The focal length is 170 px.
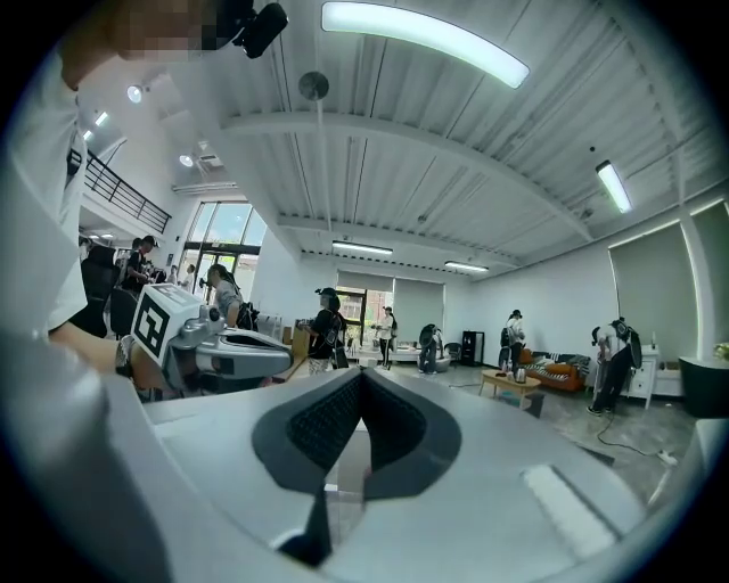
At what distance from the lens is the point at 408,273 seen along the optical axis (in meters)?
5.209

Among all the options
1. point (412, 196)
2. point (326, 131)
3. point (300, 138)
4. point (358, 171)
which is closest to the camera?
point (326, 131)

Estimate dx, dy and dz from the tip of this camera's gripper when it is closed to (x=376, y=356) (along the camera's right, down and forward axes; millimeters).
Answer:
(320, 1905, 4362)

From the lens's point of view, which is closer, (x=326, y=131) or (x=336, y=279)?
(x=326, y=131)

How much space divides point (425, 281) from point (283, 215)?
14.260 ft

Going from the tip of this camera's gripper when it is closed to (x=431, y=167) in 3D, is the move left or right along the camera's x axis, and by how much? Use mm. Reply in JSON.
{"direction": "right", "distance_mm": 766}

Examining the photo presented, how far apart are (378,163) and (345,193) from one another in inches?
28.16

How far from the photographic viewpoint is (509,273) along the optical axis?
154.12 inches

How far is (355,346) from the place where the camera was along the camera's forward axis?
4.773 meters

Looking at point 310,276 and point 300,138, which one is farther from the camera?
point 310,276

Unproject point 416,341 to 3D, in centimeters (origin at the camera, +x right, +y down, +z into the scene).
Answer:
(155.7, 169.3, 495.1)

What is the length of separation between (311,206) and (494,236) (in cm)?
344.5

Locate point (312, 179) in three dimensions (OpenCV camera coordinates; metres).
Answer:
(-0.703, -1.426, 2.041)

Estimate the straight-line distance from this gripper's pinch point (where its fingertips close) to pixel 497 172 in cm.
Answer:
217.7

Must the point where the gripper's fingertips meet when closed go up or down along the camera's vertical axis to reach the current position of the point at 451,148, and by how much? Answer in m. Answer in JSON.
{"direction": "up", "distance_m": 1.318}

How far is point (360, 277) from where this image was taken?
17.148 feet

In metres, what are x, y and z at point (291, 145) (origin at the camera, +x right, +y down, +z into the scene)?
(-0.818, -1.553, 1.498)

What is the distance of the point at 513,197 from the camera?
177.1 centimetres

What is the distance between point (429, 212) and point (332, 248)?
2.764 meters

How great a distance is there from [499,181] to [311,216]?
296.4 centimetres

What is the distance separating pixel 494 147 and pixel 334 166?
1.790 metres

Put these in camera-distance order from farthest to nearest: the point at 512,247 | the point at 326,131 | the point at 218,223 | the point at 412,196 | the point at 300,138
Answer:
the point at 218,223 → the point at 512,247 → the point at 412,196 → the point at 300,138 → the point at 326,131

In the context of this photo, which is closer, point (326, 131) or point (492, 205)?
point (326, 131)

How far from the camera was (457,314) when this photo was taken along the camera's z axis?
5091 mm

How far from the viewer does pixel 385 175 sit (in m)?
1.902

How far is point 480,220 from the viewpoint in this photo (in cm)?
244.0

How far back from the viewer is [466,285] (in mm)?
5299
